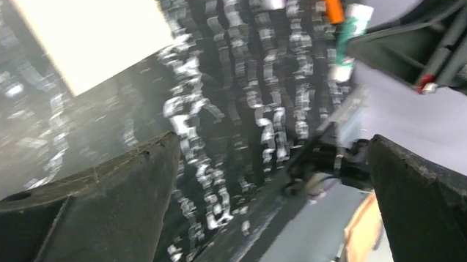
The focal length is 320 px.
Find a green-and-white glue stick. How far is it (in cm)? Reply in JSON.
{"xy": [359, 12], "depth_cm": 30.4}
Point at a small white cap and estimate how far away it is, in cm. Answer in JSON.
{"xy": [273, 3], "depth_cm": 49.7}
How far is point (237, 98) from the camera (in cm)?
45.6
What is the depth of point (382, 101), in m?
0.860
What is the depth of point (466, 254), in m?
0.071
